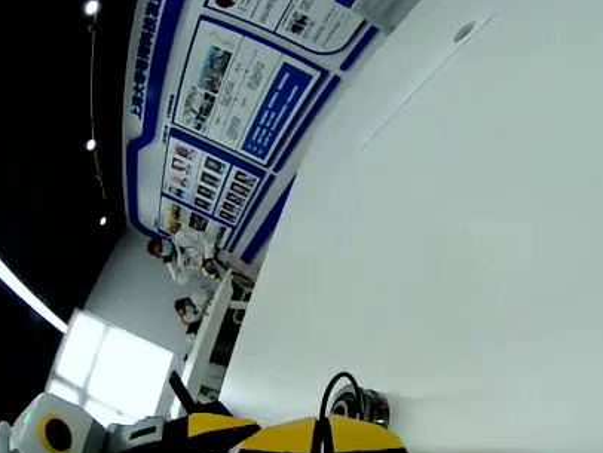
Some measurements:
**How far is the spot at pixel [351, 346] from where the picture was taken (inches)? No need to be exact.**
9

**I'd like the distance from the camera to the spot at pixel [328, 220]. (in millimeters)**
452

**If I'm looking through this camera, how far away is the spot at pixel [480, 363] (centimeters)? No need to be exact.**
12

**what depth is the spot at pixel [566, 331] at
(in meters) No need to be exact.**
0.08

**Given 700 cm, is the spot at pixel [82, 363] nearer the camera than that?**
yes

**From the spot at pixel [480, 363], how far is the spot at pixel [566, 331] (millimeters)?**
45

